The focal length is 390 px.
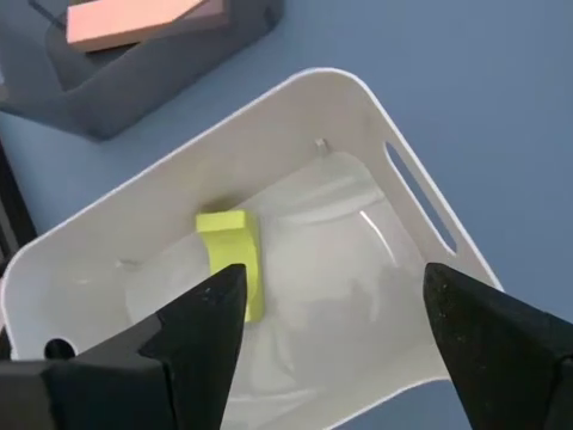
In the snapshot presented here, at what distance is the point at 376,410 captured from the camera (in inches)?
8.15

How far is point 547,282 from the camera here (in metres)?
0.200

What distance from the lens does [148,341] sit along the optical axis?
65 millimetres

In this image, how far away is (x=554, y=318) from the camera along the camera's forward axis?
70 millimetres

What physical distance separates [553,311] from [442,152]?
104 mm

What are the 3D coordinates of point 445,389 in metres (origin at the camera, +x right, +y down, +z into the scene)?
(0.085, 0.093, 0.201)

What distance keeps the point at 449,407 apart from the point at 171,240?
0.607 ft

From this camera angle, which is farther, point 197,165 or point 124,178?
point 124,178

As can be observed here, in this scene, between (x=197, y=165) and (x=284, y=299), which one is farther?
(x=284, y=299)

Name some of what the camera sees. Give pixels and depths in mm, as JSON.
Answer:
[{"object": "yellow-green block", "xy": [232, 246], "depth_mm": 228}]

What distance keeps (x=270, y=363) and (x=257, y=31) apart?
0.214m

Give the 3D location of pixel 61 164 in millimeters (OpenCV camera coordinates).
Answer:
(-164, -37, 286)

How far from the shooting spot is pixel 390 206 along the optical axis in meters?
0.225

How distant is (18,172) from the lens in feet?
0.961

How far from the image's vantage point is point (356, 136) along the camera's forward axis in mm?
212

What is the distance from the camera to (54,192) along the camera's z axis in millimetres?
283

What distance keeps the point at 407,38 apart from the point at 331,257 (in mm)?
147

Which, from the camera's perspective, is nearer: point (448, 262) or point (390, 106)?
point (448, 262)
